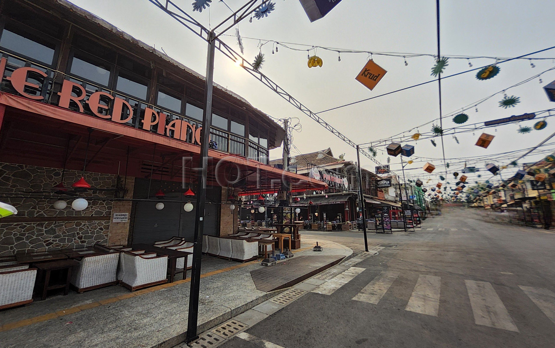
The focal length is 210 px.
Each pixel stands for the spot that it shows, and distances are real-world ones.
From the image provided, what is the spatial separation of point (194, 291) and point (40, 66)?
6.55m

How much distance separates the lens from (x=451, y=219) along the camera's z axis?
45219mm

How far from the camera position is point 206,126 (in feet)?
12.6

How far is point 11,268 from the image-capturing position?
14.2 ft

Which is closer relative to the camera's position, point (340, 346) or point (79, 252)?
point (340, 346)

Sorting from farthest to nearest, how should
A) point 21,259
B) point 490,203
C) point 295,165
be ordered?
point 490,203
point 295,165
point 21,259

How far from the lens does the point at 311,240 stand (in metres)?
15.6

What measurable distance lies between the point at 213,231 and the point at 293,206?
21.7 ft

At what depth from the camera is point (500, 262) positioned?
27.7ft

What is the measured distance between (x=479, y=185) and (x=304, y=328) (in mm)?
41040

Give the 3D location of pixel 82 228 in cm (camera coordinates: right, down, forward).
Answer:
(-670, 188, 716)

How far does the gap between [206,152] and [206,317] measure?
3095 millimetres

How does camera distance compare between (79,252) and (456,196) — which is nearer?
(79,252)

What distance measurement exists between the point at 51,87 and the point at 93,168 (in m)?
2.85

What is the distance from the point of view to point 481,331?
3633mm

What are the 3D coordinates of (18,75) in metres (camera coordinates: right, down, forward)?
(-4.99, -1.89, 4.02)

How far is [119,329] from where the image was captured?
350 centimetres

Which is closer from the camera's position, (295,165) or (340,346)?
(340,346)

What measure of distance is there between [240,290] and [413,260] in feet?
26.3

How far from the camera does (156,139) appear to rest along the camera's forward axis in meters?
5.20

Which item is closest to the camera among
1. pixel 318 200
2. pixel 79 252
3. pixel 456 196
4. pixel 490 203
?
pixel 79 252

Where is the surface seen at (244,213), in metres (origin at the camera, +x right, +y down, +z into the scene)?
(-5.30, 6.32, 33.19)

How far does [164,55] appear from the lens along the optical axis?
24.4ft
